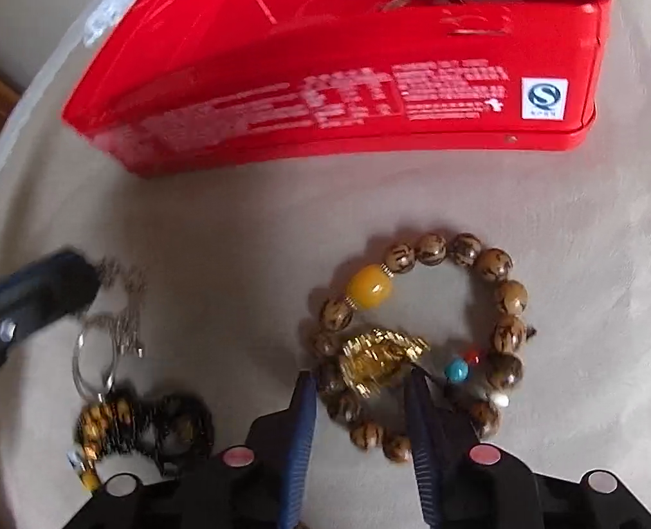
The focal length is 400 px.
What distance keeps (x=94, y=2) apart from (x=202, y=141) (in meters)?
0.772

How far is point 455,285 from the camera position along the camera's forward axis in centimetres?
12.9

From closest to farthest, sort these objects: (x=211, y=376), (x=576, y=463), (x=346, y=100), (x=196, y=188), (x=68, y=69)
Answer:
(x=576, y=463)
(x=346, y=100)
(x=211, y=376)
(x=196, y=188)
(x=68, y=69)

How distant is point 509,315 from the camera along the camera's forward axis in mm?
112

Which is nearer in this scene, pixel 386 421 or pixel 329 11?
pixel 386 421

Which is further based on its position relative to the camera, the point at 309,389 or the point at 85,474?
the point at 85,474

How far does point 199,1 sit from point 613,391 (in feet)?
1.161

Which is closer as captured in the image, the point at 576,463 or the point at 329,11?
the point at 576,463

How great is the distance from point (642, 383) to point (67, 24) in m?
1.338

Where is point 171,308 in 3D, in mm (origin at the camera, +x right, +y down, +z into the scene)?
(-74, 20, 177)

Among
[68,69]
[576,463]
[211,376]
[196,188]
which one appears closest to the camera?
[576,463]

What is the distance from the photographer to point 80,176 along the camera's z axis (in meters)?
0.268

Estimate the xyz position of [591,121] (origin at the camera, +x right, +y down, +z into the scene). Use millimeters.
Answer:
(98, -55, 117)

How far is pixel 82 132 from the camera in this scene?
0.581 feet

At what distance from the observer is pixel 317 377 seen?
13.6cm

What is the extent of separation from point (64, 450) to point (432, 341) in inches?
8.81

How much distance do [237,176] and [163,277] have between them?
2.45 inches

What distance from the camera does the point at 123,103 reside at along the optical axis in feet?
0.495

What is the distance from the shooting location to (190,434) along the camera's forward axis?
5.86 inches

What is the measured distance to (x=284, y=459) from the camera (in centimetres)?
8.0

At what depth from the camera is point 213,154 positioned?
0.184 metres

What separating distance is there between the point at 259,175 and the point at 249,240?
0.034 meters

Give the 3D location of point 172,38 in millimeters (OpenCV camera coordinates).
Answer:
(-114, -164, 239)
